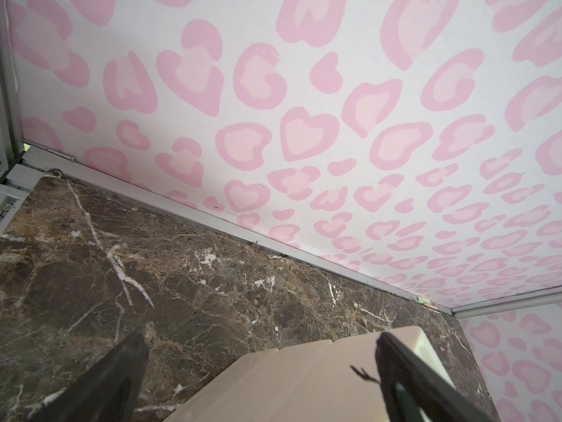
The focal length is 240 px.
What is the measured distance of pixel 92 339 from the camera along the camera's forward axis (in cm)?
20.9

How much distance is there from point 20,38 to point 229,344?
1.165 feet

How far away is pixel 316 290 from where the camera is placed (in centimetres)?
44.5

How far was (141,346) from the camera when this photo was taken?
0.087m

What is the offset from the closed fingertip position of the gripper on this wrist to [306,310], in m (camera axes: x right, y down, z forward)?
(0.049, 0.108, 0.310)

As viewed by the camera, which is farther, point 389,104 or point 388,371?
point 389,104

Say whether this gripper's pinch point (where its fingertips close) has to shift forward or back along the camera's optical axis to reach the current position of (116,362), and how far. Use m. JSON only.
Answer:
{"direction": "back", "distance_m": 0.024}

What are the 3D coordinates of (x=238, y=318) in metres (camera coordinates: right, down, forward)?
(-0.059, 0.137, 0.317)

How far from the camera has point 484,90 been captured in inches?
10.49

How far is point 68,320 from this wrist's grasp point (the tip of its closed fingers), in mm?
225

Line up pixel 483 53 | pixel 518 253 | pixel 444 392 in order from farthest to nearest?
pixel 518 253 → pixel 483 53 → pixel 444 392

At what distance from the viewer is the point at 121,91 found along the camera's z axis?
224 millimetres

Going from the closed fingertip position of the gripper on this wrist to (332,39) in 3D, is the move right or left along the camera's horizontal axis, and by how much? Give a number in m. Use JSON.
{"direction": "right", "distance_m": 0.053}

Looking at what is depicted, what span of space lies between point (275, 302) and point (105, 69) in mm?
343

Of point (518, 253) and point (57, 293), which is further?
point (518, 253)

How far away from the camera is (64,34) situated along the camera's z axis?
0.184 m

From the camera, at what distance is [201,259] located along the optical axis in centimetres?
31.9

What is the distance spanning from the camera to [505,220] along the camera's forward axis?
1.521 ft

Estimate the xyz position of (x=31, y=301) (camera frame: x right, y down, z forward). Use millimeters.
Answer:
(-226, 77, 192)

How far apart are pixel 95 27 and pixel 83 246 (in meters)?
0.197

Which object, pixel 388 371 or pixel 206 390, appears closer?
pixel 388 371

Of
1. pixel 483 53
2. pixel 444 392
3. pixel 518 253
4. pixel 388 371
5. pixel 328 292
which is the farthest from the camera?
pixel 518 253

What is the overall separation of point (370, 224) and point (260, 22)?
349mm

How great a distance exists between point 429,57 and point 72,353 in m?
0.416

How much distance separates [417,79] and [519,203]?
0.330m

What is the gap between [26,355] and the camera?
178 mm

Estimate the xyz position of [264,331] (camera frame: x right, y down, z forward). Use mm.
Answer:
(-25, 160, 335)
